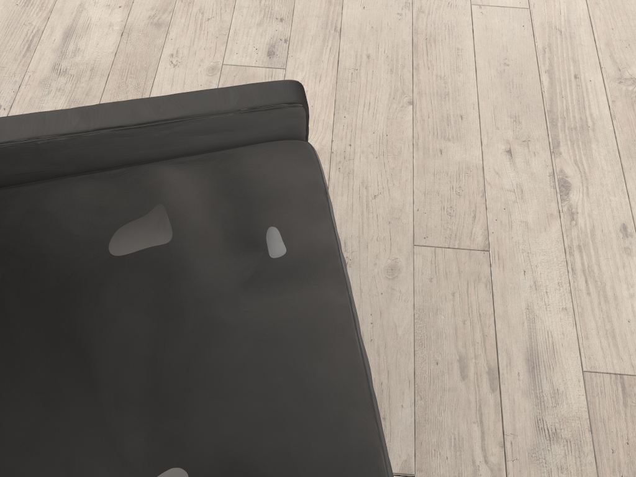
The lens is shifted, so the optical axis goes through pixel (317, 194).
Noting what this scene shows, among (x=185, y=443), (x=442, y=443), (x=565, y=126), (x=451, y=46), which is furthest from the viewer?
(x=451, y=46)

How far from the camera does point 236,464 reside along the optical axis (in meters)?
0.83

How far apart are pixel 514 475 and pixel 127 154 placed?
45.2 inches

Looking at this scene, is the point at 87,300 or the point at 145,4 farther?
the point at 145,4

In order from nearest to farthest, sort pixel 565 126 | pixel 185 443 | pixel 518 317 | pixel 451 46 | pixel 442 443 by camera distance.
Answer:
pixel 185 443
pixel 442 443
pixel 518 317
pixel 565 126
pixel 451 46

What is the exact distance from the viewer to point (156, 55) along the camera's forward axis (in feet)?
6.21

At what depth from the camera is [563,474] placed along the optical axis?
1.30 meters

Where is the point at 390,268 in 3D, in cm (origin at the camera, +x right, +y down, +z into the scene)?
(20, 21, 154)

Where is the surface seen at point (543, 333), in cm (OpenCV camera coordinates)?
(60, 37, 146)

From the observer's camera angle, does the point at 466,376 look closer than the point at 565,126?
Yes

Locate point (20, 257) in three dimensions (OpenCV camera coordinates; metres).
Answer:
(-0.54, 0.12, 1.01)

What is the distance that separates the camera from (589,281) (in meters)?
1.53

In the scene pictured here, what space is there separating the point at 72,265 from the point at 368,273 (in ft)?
2.64

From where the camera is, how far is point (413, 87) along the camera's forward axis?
1.85 meters

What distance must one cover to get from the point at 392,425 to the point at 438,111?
3.21ft

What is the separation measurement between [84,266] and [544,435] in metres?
1.13

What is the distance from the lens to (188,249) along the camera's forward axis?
995 millimetres

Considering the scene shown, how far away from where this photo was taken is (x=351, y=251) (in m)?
1.56

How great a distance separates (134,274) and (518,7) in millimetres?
1720

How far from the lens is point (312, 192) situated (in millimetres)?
1068

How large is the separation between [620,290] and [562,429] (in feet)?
1.41

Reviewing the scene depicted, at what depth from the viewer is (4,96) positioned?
1.80 m

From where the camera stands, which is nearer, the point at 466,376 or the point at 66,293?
the point at 66,293
